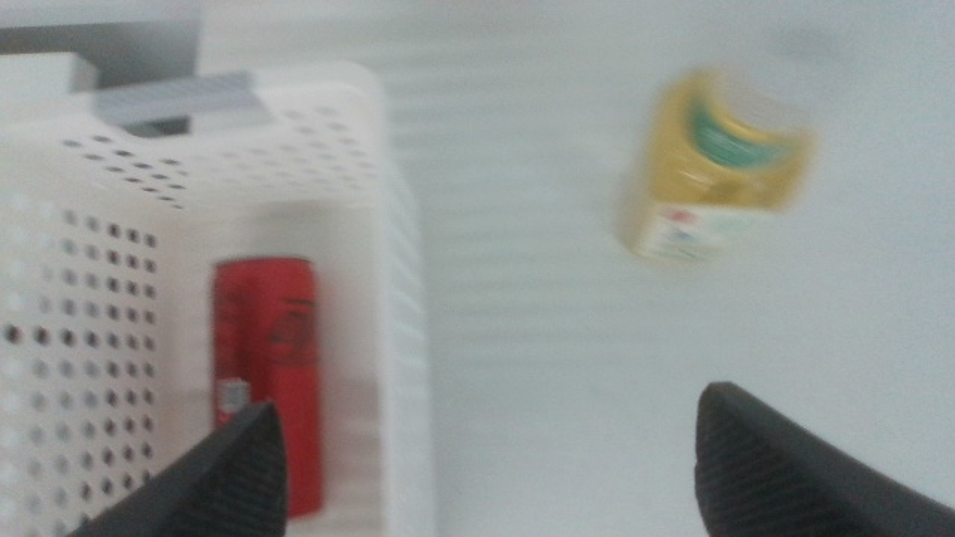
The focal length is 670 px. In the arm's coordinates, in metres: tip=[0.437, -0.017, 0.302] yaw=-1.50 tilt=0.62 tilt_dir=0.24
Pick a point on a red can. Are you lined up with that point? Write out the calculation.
Red can: pixel (263, 288)
Going straight down, the gripper lands at: (555, 425)
Error right in the image ≈ -0.144 m
Error up in the image ≈ 0.076 m
Image right, in the arm's axes = (cos(yaw), sin(yaw)) = (cos(-1.50), sin(-1.50)) = (0.071, -0.997)
Image up, in the arm's axes = (-sin(yaw), cos(yaw)) = (0.997, 0.071)
Move = error right × image right + error up × image up = -0.144 × (0.071, -0.997) + 0.076 × (0.997, 0.071) = (0.066, 0.149) m
Goal = tip + move = (0.437, -0.017) + (0.066, 0.149) = (0.503, 0.132) m
Length of the move = √(0.066² + 0.149²) = 0.163 m
Lined up (within 0.02 m)? 0.163 ≥ 0.02, so no
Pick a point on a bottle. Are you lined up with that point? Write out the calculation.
Bottle: pixel (731, 139)
Going straight down, the gripper lands at: (555, 425)
Error right in the image ≈ 0.071 m
Error up in the image ≈ 0.091 m
Image right, in the arm's axes = (cos(yaw), sin(yaw)) = (cos(-1.50), sin(-1.50)) = (0.071, -0.997)
Image up, in the arm's axes = (-sin(yaw), cos(yaw)) = (0.997, 0.071)
Move = error right × image right + error up × image up = 0.071 × (0.071, -0.997) + 0.091 × (0.997, 0.071) = (0.096, -0.064) m
Goal = tip + move = (0.437, -0.017) + (0.096, -0.064) = (0.533, -0.081) m
Length of the move = √(0.096² + (-0.064)²) = 0.115 m
Lined up (within 0.02 m)? 0.115 ≥ 0.02, so no
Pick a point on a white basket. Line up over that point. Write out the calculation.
White basket: pixel (130, 209)
Going straight down, the gripper lands at: (555, 425)
Error right in the image ≈ -0.222 m
Error up in the image ≈ 0.127 m
Image right, in the arm's axes = (cos(yaw), sin(yaw)) = (cos(-1.50), sin(-1.50)) = (0.071, -0.997)
Image up, in the arm's axes = (-sin(yaw), cos(yaw)) = (0.997, 0.071)
Move = error right × image right + error up × image up = -0.222 × (0.071, -0.997) + 0.127 × (0.997, 0.071) = (0.111, 0.230) m
Goal = tip + move = (0.437, -0.017) + (0.111, 0.230) = (0.548, 0.213) m
Length of the move = √(0.111² + 0.230²) = 0.255 m
Lined up before the move (within 0.02 m)? 0.255 ≥ 0.02, so no
